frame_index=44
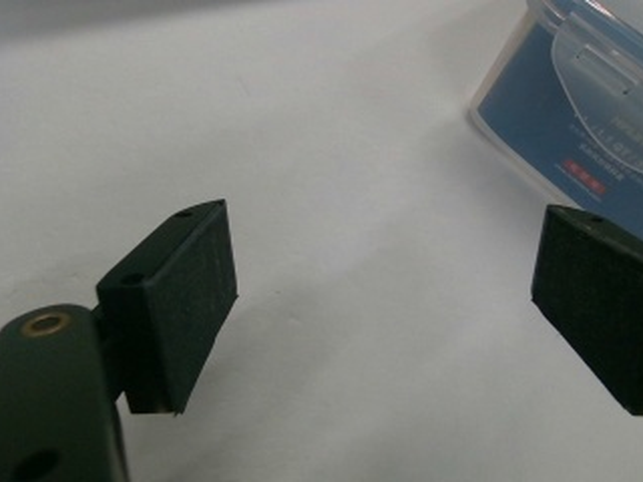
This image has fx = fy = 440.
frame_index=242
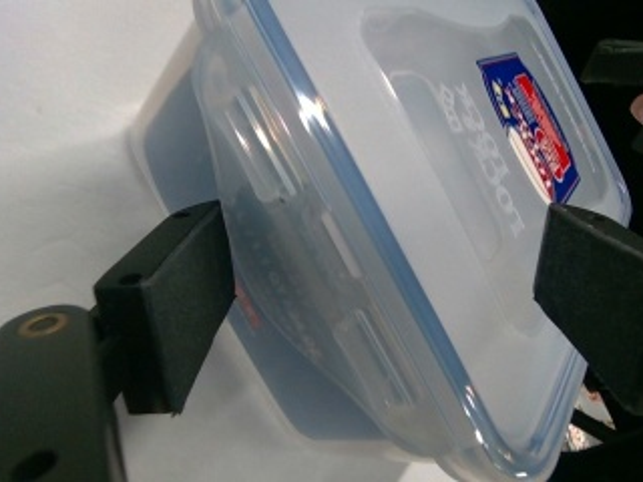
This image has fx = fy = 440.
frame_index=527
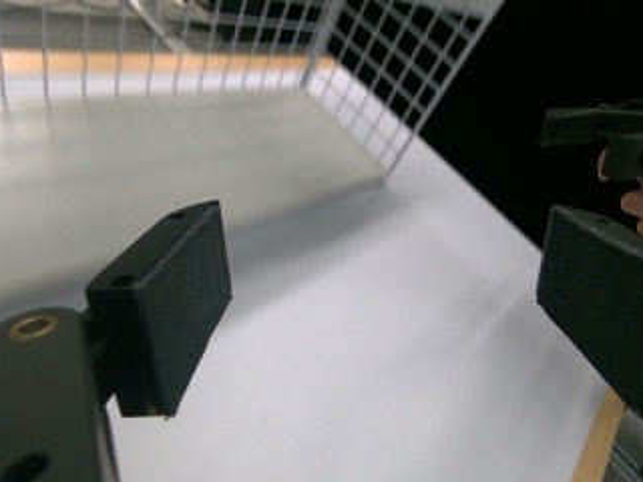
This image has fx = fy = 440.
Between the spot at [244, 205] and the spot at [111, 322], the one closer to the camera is the spot at [111, 322].
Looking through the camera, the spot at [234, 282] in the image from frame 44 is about 10.8 cm away.
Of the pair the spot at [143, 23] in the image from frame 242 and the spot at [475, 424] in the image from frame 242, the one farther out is the spot at [143, 23] in the image from frame 242.
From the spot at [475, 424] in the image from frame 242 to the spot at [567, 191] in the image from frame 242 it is 9.4 cm.
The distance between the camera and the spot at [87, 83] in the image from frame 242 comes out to 12.6 cm.
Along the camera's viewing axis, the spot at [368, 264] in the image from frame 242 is 7.5 cm out.
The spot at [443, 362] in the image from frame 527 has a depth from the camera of 33.5 cm.
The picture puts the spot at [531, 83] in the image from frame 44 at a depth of 16.3 cm.
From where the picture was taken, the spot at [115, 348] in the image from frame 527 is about 7.5 cm away.
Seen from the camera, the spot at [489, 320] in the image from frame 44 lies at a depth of 14.8 cm.
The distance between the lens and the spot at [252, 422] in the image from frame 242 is 12.2 cm.
